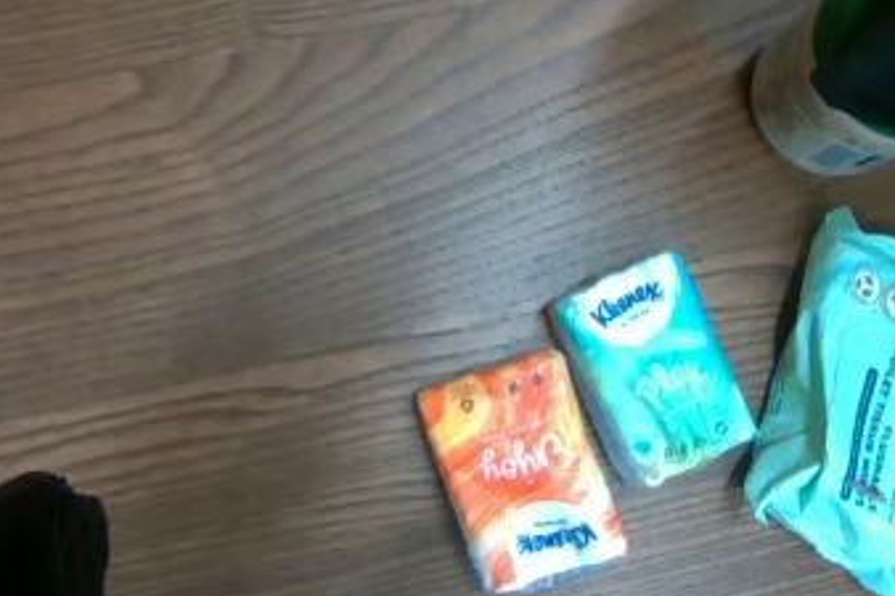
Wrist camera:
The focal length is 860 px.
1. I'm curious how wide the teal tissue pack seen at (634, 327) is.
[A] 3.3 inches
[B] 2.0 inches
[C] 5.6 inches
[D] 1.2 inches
[B]
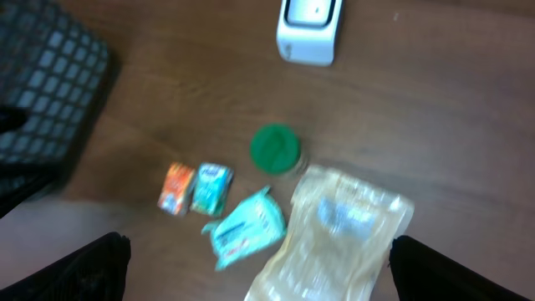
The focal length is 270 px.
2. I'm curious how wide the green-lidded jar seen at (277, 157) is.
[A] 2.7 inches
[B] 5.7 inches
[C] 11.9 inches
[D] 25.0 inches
[A]
